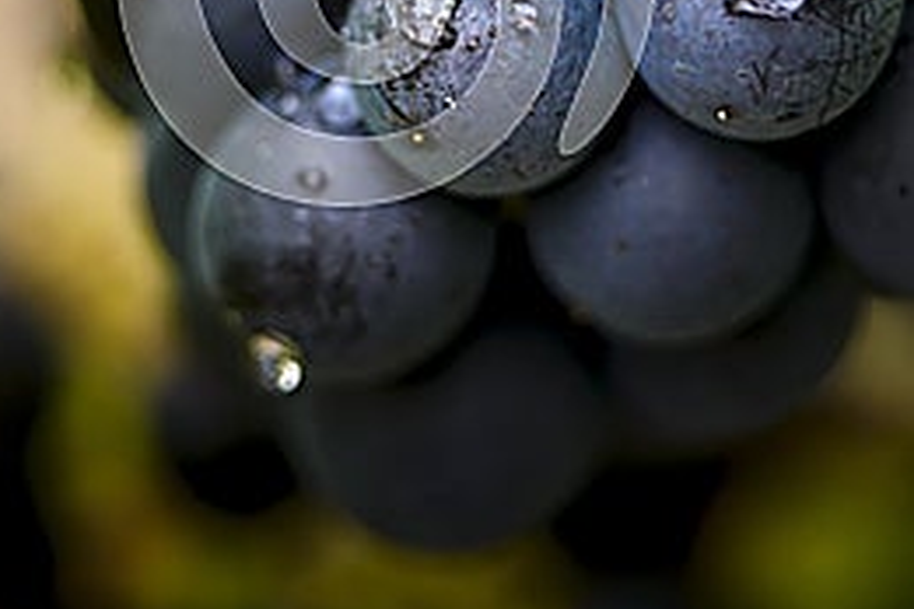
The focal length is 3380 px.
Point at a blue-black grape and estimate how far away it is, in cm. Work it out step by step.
Position in the image: (457, 442)
Edge pixels: (299, 477), (604, 407)
Size in pixels = √((604 − 299)² + (477 − 407)²) = 313 px
Actual size ≈ 1.4 cm
Distance from the camera = focal length × actual size ÷ size in pixels = 3380 × 1.4 ÷ 313 = 15.1 cm
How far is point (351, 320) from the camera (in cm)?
14.6
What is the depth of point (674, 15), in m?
0.132
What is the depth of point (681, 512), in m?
0.178
